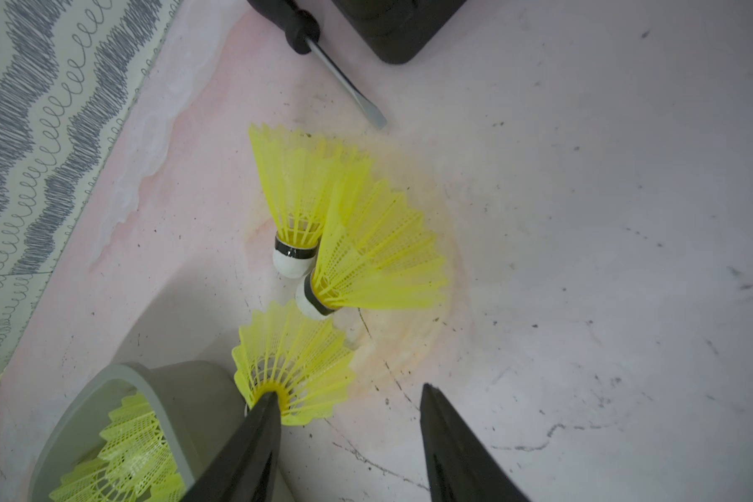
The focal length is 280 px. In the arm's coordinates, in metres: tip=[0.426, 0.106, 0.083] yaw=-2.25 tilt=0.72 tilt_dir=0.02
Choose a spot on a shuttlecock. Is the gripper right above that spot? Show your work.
Shuttlecock: pixel (294, 190)
Where the gripper would land: (407, 354)
Gap right in the image ≈ -0.039 m
Gap up in the image ≈ 0.077 m
Image right, in the arm's axes = (cos(yaw), sin(yaw)) = (cos(-2.25), sin(-2.25)) = (-0.628, -0.778)
Image up, in the arm's axes = (-sin(yaw), cos(yaw)) = (0.778, -0.628)
Move = gap right × image right + gap up × image up = -0.039 × (-0.628, -0.778) + 0.077 × (0.778, -0.628) = (0.084, -0.018) m
New position = tip + move = (0.426, 0.106) + (0.084, -0.018) = (0.510, 0.088) m
Distance to move = √(0.084² + (-0.018)²) = 0.086 m
Lined up (within 0.02 m)? 0.086 ≥ 0.02, so no
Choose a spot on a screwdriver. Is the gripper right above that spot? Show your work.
Screwdriver: pixel (302, 28)
Where the gripper would land: (407, 354)
Gap right in the image ≈ -0.054 m
Gap up in the image ≈ 0.175 m
Image right, in the arm's axes = (cos(yaw), sin(yaw)) = (cos(-2.25), sin(-2.25)) = (-0.628, -0.778)
Image up, in the arm's axes = (-sin(yaw), cos(yaw)) = (0.778, -0.628)
Move = gap right × image right + gap up × image up = -0.054 × (-0.628, -0.778) + 0.175 × (0.778, -0.628) = (0.170, -0.068) m
New position = tip + move = (0.426, 0.106) + (0.170, -0.068) = (0.596, 0.038) m
Distance to move = √(0.170² + (-0.068)²) = 0.183 m
Lined up (within 0.02 m)? 0.183 ≥ 0.02, so no
